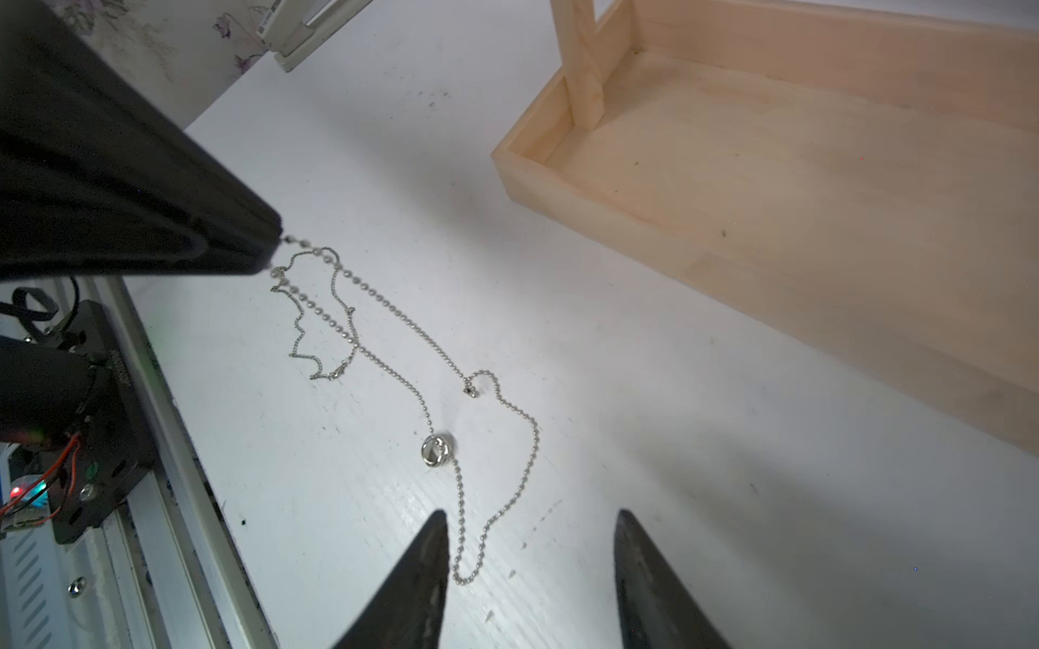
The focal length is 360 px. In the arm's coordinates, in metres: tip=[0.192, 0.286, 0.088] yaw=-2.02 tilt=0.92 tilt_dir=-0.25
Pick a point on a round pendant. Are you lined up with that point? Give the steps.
Round pendant: pixel (438, 444)
Where the gripper would land if lowered straight down: (571, 517)
Error right in the image ≈ -0.071 m
Error up in the image ≈ 0.032 m
Image right, in the arm's axes = (cos(yaw), sin(yaw)) = (cos(-2.02), sin(-2.02)) = (-0.434, -0.901)
Image up, in the arm's axes = (-sin(yaw), cos(yaw)) = (0.901, -0.434)
Move = error right × image right + error up × image up = -0.071 × (-0.434, -0.901) + 0.032 × (0.901, -0.434) = (0.060, 0.050) m
Goal = tip + move = (0.192, 0.286) + (0.060, 0.050) = (0.252, 0.336) m
Distance to move = √(0.060² + 0.050²) = 0.078 m
Lined up (within 0.02 m)? 0.078 ≥ 0.02, so no
